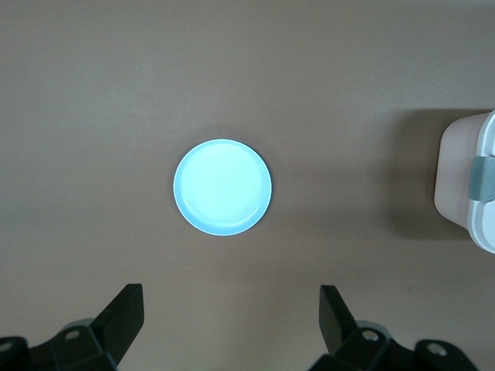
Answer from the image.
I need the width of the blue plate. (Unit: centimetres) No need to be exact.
19 cm
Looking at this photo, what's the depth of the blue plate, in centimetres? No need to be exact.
58 cm
